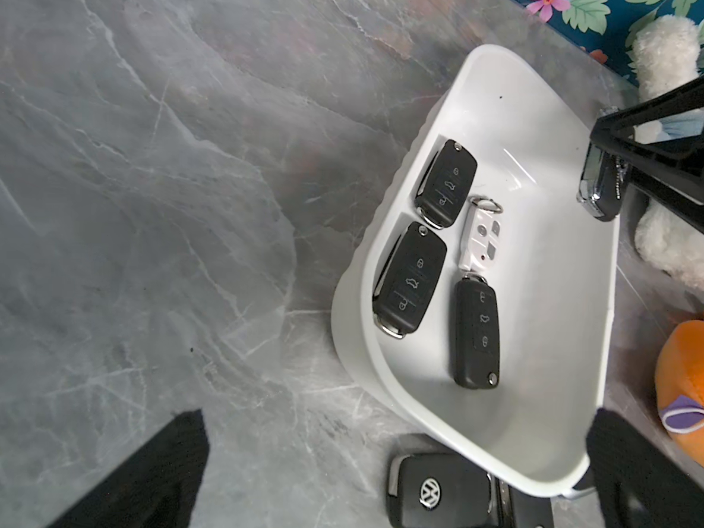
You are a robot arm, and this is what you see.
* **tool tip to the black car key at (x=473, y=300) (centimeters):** 17
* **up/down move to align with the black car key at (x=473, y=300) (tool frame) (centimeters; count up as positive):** -8
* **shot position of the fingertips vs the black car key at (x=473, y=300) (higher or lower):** lower
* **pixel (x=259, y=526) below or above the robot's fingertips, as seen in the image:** below
